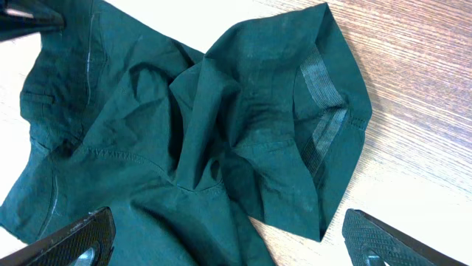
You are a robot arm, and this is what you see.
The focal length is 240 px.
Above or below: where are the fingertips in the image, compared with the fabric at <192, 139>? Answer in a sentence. In the image, the fingertips are below the fabric at <192, 139>.
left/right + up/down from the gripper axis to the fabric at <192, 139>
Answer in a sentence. It's 0.038 m left and 0.026 m down.
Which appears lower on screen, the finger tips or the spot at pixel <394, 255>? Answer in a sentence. In the camera image, the spot at pixel <394, 255> appears lower than the finger tips.
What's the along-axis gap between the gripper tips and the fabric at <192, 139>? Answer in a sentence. It's 0.126 m.
